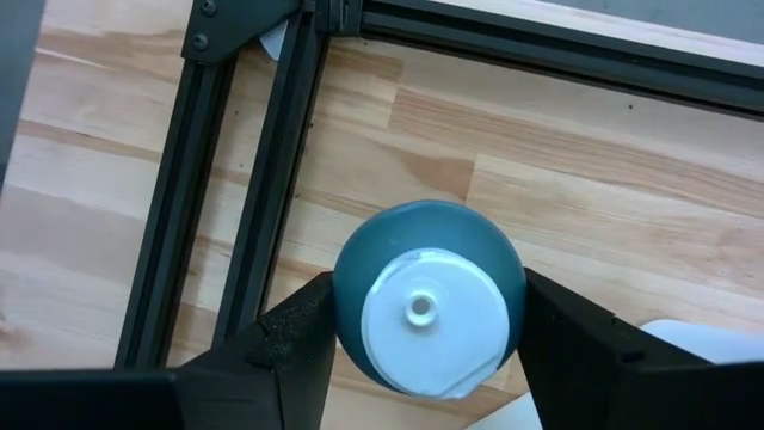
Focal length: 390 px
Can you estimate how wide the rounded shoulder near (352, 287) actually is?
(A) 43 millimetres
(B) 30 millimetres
A
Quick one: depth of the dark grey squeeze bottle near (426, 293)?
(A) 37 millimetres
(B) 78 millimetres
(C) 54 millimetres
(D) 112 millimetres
B
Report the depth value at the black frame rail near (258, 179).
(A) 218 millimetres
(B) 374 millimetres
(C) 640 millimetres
A
